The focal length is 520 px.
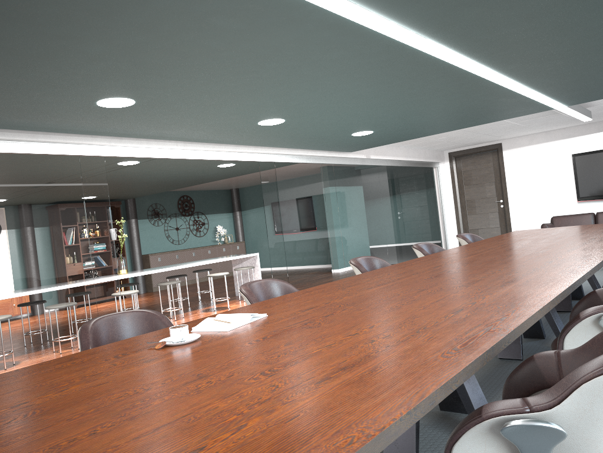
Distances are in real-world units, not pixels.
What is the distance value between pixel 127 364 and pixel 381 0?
186 centimetres

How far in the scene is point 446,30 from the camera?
2863mm

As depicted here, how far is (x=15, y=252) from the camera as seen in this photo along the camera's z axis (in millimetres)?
3978

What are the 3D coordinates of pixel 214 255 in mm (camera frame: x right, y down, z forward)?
(-2122, 698, 12759)

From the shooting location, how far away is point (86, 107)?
3.55 metres

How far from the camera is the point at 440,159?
10.2 meters

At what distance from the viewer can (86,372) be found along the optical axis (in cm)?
157

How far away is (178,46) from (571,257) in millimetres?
2442

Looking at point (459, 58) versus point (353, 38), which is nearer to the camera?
point (353, 38)

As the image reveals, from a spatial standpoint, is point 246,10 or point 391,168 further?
point 391,168

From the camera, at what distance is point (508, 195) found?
31.7 feet

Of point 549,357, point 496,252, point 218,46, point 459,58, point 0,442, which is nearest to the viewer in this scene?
point 0,442

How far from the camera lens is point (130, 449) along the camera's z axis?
0.94 m

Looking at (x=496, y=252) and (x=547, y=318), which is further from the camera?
(x=496, y=252)

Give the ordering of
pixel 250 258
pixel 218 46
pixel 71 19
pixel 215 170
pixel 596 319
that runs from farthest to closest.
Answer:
1. pixel 250 258
2. pixel 215 170
3. pixel 218 46
4. pixel 71 19
5. pixel 596 319

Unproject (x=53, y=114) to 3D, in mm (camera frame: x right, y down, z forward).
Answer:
(-1724, -777, 3636)

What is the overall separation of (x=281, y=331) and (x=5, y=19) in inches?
65.6

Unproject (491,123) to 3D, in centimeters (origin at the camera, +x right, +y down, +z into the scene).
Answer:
(272, -147, 749)

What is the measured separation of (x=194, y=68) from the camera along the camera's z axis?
9.81ft

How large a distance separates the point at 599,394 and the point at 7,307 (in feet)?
13.1

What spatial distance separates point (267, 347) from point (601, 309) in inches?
48.2

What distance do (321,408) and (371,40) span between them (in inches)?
91.9

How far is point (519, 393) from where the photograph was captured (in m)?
1.48
